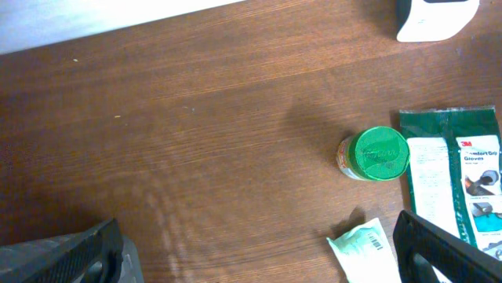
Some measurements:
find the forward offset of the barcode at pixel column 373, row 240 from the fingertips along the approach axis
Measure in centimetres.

~18.0 cm

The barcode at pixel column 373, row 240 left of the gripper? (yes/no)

no

